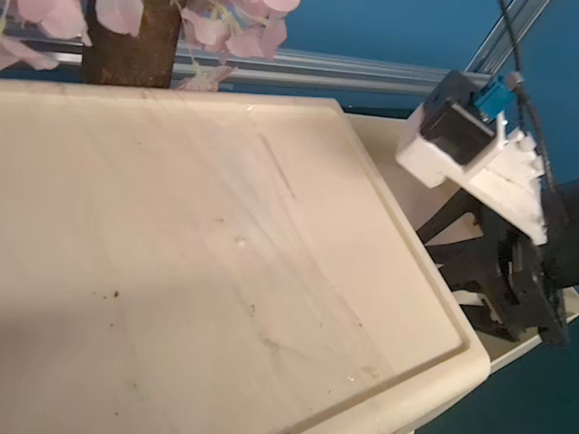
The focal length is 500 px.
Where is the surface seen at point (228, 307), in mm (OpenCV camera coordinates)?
(-20, 32, 206)

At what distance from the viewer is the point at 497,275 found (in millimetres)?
254

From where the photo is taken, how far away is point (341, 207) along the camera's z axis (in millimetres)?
258

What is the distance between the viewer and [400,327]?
0.229 meters

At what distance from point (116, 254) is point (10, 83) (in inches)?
3.28

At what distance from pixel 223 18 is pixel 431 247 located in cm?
17.0

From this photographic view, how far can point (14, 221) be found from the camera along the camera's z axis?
7.76 inches

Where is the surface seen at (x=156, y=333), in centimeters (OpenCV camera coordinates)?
(-4.2, 3.7, 19.2)

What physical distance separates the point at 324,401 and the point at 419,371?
48 mm

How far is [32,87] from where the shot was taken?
0.761ft

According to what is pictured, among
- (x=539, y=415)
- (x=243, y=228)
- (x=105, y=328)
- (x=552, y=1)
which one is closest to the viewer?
(x=105, y=328)

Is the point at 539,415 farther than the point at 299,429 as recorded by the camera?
Yes

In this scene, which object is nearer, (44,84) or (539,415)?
(44,84)

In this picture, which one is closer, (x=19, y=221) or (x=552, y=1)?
(x=19, y=221)

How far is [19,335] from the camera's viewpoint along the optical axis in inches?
7.01

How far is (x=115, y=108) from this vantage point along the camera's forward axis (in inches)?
9.51

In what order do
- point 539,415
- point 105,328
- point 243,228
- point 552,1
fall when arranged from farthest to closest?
point 552,1
point 539,415
point 243,228
point 105,328

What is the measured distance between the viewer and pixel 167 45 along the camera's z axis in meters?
0.298

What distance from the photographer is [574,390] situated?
547 millimetres

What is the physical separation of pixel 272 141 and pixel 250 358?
109 millimetres

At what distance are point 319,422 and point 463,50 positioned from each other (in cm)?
69.2

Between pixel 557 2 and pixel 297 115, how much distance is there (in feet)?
1.911

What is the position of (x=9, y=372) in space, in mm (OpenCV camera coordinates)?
(-76, 40, 171)
